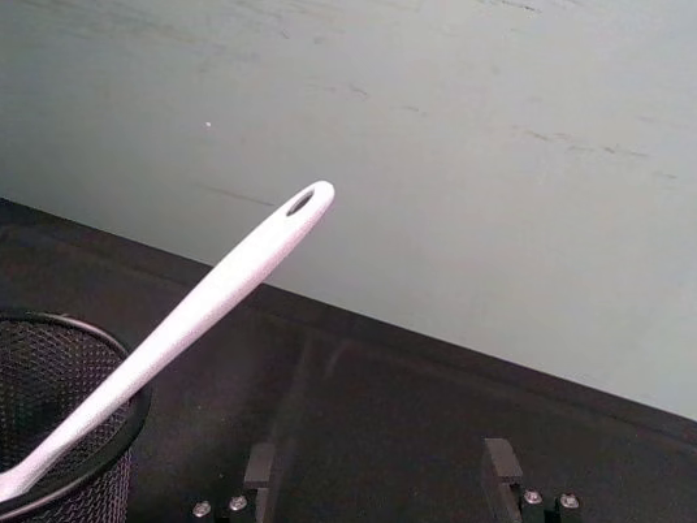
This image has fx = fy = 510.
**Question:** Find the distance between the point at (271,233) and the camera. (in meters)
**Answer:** That's 0.15 m.

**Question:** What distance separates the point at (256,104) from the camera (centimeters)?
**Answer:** The point at (256,104) sits about 69 cm away.

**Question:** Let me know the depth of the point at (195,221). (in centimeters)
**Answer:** 78 cm from the camera.

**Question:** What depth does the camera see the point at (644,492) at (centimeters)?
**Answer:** 34 cm from the camera.

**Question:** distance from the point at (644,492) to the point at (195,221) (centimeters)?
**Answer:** They're about 66 cm apart.

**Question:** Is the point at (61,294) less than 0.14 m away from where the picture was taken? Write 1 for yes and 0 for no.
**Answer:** 0

